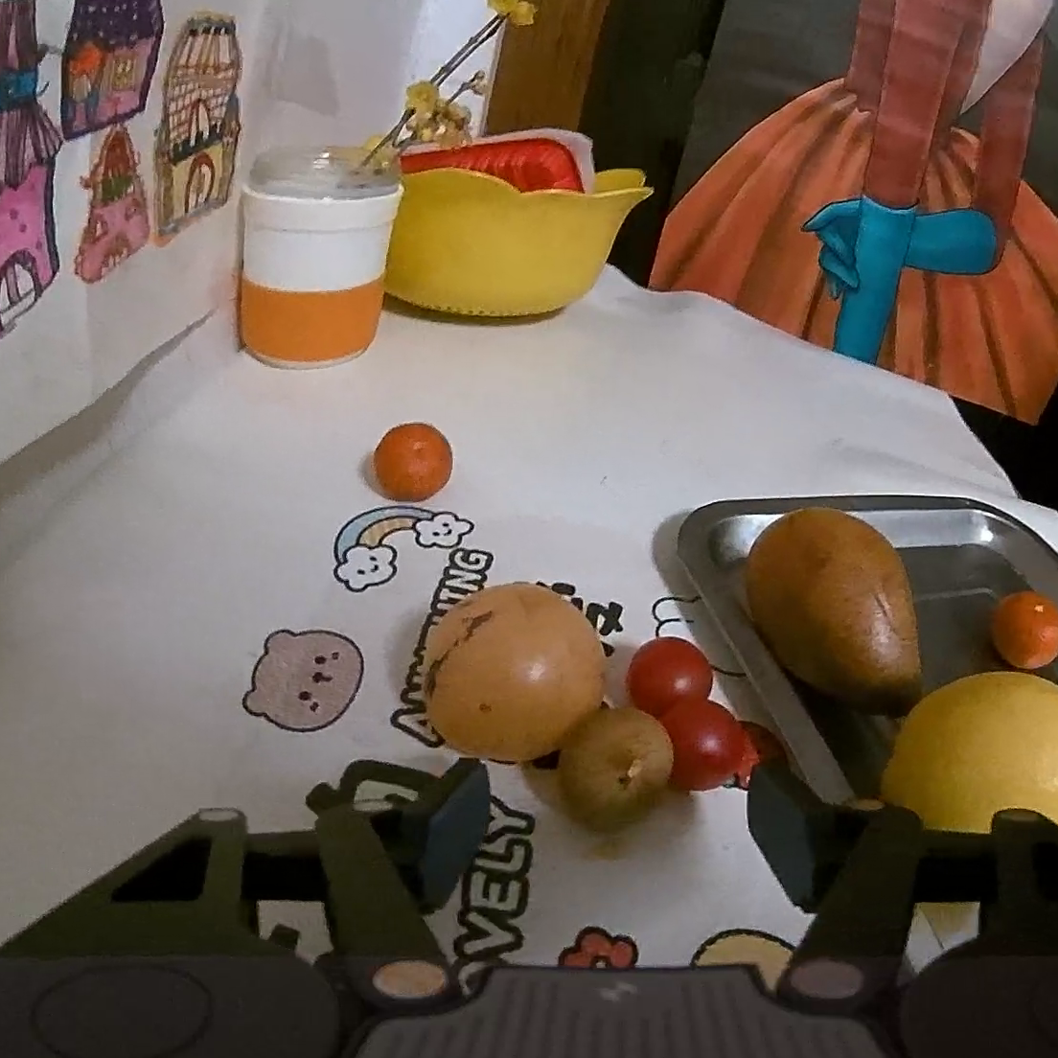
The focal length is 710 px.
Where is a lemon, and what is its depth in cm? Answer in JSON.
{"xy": [992, 752], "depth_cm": 15.6}
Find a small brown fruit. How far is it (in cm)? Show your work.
Location: (615, 767)
Opposite edges: (570, 817), (655, 719)
Size in the image = √((655 - 570)² + (817 - 719)²) = 130 px
Real size ≈ 3.2 cm
Distance from the camera = focal length · real size / size in the image = 710 · 3.2 / 130 = 17.5 cm
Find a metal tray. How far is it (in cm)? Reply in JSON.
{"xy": [977, 521], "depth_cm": 32.6}
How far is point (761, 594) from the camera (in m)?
0.225
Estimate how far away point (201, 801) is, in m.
0.147
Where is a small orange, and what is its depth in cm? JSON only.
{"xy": [1027, 630], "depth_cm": 24.7}
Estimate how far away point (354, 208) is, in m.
0.284
